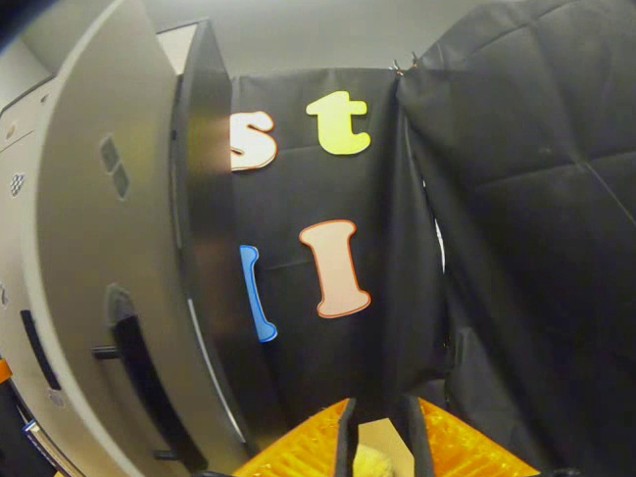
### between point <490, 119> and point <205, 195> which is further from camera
Looks like point <490, 119>.

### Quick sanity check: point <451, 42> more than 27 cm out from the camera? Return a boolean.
true

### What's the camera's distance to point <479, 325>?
Point <479, 325> sits about 70.2 cm away.

